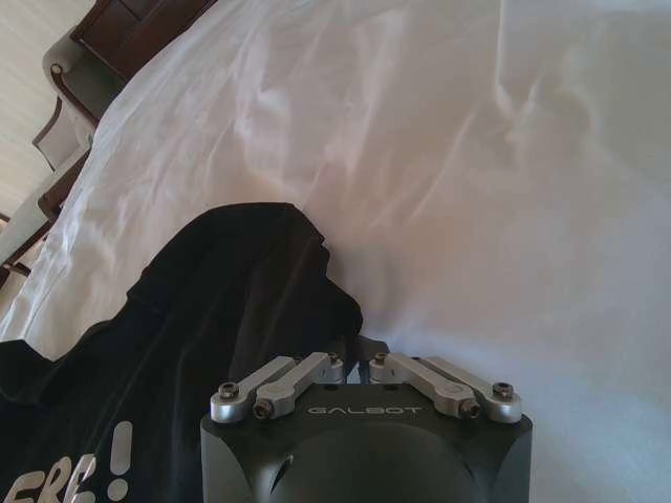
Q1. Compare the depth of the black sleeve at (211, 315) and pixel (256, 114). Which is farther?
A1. pixel (256, 114)

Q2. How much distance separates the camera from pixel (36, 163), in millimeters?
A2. approx. 3487 millimeters

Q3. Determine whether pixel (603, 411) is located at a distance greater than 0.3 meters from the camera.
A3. no

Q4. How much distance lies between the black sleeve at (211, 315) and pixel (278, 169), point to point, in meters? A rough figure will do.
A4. approx. 0.16 meters

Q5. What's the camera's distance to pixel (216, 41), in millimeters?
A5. approx. 840 millimeters

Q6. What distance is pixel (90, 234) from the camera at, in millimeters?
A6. approx. 661 millimeters

